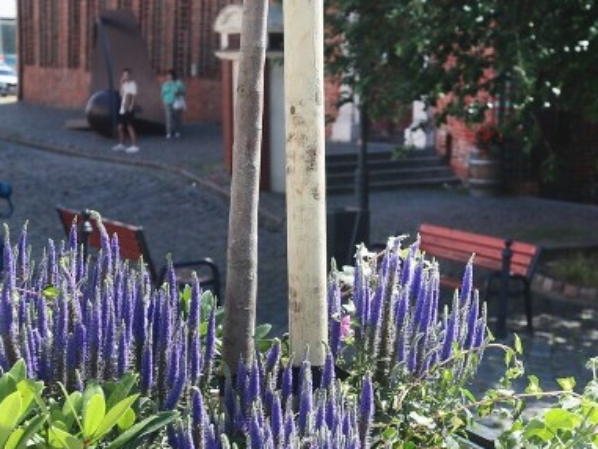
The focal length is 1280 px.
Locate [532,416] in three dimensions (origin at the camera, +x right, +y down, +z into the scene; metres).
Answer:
(0.54, 0.44, 2.92)

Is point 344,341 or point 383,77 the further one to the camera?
point 383,77

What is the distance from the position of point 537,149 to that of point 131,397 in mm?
18595

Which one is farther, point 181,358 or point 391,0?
point 391,0

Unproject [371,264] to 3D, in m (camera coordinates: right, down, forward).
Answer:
(0.21, 0.12, 3.73)

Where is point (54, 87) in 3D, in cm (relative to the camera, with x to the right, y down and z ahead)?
(-784, -439, 4140)

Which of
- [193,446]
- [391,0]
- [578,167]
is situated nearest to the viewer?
[193,446]

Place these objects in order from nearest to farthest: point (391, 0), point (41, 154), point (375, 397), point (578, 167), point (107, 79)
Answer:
point (375, 397), point (391, 0), point (578, 167), point (41, 154), point (107, 79)

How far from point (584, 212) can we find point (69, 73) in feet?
81.7

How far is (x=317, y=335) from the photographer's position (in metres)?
3.08

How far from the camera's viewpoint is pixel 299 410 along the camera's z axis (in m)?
2.65

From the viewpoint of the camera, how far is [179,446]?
2547 millimetres

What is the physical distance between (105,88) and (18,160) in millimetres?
7727

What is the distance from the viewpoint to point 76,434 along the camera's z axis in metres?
2.63

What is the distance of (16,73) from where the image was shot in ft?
155

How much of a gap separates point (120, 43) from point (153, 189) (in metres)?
12.2

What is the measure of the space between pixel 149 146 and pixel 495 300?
51.2 ft

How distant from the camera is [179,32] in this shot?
1379 inches

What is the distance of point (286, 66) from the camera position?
294cm

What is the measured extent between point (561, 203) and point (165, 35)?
1827cm

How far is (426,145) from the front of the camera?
23747 millimetres

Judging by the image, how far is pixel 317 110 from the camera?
2984 mm

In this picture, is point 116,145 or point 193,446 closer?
point 193,446
